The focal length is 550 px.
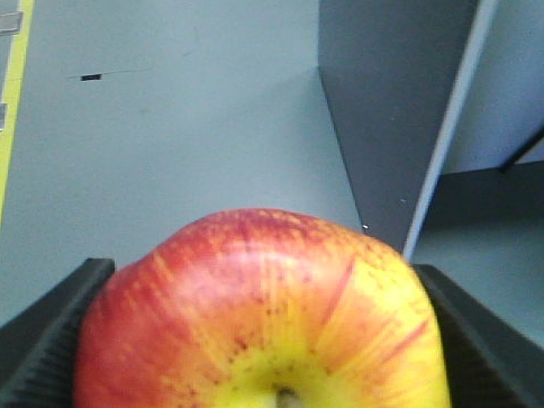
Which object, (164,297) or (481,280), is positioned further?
(481,280)

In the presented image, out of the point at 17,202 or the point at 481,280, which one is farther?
the point at 17,202

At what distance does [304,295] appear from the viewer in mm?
97

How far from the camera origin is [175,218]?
1474 mm

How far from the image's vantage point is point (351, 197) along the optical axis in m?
1.48

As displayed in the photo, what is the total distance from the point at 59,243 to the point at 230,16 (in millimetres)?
961

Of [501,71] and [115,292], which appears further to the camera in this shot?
[501,71]

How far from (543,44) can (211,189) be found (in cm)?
86.5

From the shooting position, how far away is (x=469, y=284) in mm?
1317

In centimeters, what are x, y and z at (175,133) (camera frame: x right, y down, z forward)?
(-28.5, -21.0, 162.6)

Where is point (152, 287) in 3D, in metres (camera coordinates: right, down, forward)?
(-0.021, 0.014, 0.097)

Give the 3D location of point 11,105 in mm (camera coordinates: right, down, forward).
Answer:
(-818, -311, 1723)

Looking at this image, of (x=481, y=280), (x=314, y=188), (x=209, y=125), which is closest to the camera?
(x=481, y=280)

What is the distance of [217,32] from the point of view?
1.85 meters

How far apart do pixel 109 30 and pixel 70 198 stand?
2.241ft

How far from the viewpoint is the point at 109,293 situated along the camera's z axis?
0.10 m

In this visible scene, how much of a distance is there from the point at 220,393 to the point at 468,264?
4.476 ft

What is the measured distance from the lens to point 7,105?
67.86 inches

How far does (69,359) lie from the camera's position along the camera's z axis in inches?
3.82

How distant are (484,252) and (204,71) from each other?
0.99 m

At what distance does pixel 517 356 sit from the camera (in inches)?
3.55

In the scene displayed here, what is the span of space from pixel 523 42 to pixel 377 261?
1108 millimetres

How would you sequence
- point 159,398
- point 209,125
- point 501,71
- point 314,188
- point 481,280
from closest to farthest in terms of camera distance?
point 159,398
point 501,71
point 481,280
point 314,188
point 209,125
